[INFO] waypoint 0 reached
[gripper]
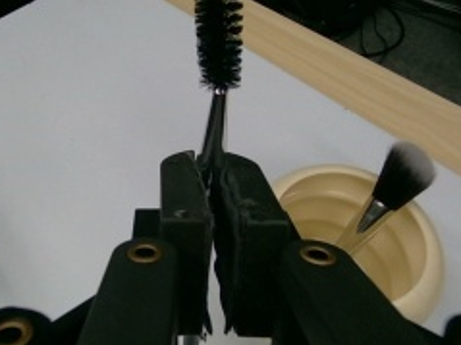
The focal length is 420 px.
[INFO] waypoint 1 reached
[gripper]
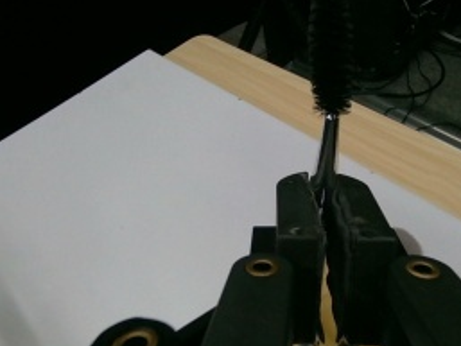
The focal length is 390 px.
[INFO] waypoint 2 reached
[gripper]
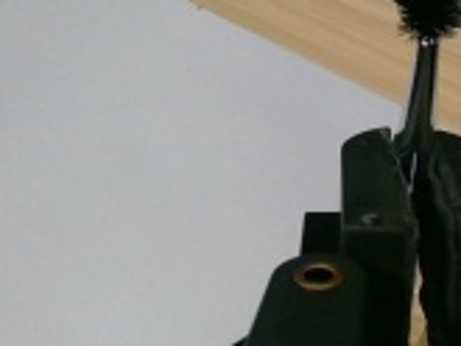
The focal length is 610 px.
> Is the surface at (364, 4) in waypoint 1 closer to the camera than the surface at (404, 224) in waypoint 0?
nope
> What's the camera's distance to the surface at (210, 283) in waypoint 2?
approx. 33 centimeters
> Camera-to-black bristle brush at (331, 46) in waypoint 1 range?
approx. 9 centimeters
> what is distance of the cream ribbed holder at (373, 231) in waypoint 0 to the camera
approx. 25 centimeters
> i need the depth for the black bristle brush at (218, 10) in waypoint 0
approx. 9 centimeters
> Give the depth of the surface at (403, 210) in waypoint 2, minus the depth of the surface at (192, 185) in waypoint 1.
-35 centimeters
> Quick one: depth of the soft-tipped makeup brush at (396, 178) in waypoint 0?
approx. 23 centimeters
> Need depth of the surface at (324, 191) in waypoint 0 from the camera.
approx. 27 centimeters
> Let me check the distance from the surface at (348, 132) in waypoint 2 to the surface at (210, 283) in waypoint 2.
approx. 12 centimeters
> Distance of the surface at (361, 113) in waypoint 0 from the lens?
approx. 45 centimeters
